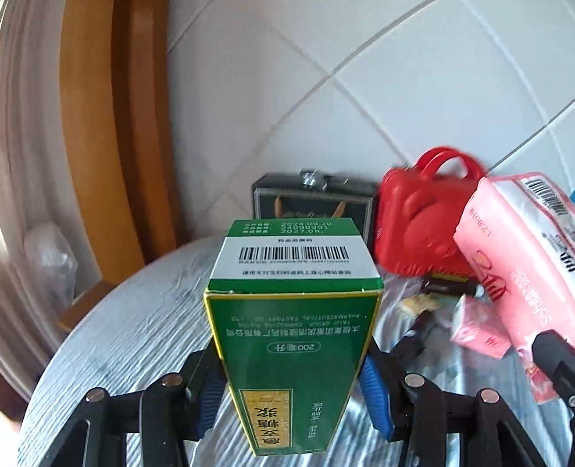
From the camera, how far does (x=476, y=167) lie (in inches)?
17.29

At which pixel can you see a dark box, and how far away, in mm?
(312, 204), 577 mm

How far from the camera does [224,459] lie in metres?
0.239

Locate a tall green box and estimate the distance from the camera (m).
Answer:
(293,327), 0.079 m

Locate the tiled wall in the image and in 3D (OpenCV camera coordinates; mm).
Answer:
(379, 73), at (208, -375, 517)

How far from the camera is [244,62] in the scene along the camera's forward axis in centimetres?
57.9

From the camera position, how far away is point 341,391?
0.318ft

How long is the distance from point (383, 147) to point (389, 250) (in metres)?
0.248

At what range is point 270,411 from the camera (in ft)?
0.334

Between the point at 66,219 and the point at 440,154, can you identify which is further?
the point at 66,219

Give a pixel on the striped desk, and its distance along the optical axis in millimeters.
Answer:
(124, 340), 410 millimeters

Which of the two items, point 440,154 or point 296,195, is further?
point 296,195

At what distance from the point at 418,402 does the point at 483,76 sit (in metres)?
0.714

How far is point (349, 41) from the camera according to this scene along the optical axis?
1.640ft

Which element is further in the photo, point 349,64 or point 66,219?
point 66,219

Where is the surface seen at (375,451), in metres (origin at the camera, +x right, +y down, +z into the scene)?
(0.112, 0.270, 0.242)

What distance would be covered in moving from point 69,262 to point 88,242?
0.427 feet

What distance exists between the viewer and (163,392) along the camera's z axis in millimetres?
64

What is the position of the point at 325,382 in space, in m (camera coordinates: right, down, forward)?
(0.015, 0.058, 0.093)

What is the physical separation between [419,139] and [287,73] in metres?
0.349

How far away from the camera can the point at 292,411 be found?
0.103 meters
